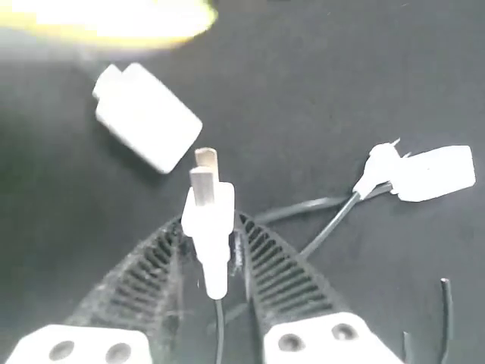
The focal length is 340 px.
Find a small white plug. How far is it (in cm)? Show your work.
Pixel: (384, 158)
Edge pixels: (367, 195), (391, 143)
Size in pixels = √((391 − 367)² + (195 − 143)²) = 57 px
Physical size ≈ 4.1 cm
Depth = focal length × physical size ÷ size in pixels = 340 × 4.1 ÷ 57 = 24.5 cm
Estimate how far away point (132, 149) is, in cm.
19.4
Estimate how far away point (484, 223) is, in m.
0.262
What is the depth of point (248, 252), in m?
0.107
